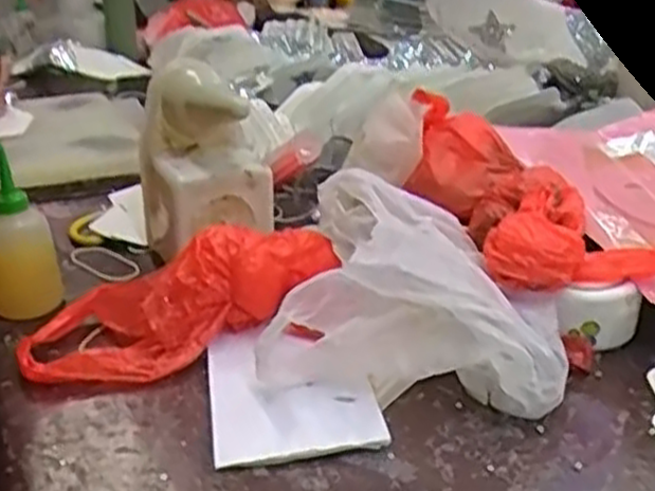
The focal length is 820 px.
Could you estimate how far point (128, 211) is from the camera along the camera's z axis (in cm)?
94.3

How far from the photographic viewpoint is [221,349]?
2.310 feet

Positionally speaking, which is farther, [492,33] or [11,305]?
[492,33]

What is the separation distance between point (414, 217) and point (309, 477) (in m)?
0.26

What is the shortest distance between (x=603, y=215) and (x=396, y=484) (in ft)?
1.14

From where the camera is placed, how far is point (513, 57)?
1.02 meters

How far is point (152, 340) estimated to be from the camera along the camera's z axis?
2.272 ft

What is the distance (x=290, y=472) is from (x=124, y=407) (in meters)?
0.16

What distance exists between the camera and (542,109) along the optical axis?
1.03 m

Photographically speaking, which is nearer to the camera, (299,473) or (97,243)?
(299,473)

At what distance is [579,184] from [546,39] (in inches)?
10.97

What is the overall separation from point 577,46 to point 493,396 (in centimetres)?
55.4

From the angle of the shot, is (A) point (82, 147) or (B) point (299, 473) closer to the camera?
(B) point (299, 473)

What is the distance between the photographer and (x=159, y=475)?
567mm

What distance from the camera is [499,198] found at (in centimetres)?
76.3

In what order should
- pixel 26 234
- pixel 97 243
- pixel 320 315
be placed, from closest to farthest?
pixel 320 315
pixel 26 234
pixel 97 243

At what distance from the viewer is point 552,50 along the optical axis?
1.00 meters

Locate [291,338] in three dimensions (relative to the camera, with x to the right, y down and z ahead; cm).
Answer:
(-2.8, 7.2, 63.4)

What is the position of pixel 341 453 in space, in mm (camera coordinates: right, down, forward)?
(10, 148, 584)

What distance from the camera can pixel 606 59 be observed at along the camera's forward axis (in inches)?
40.42

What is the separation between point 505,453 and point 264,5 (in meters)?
1.57

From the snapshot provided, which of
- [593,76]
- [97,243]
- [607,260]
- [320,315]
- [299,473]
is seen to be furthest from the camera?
[593,76]

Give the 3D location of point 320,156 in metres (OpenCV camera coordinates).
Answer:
(-0.009, -0.105, 0.961)
